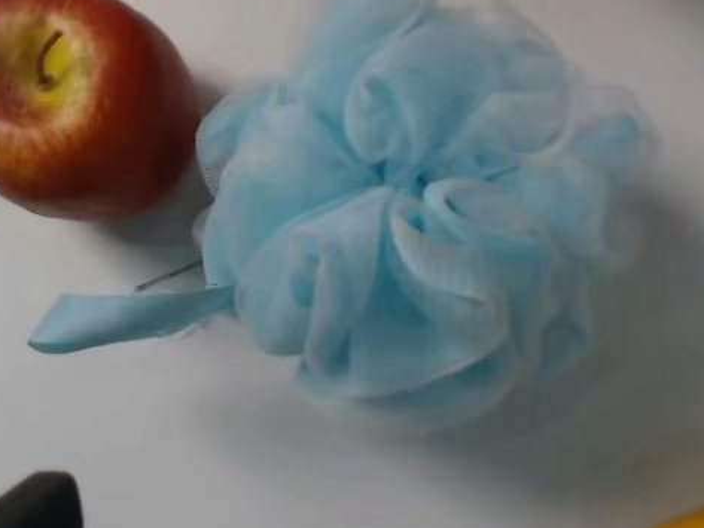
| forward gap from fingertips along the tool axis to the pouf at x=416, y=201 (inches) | 5.0 |
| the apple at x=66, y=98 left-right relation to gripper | left |
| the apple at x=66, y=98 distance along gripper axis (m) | 0.178 |
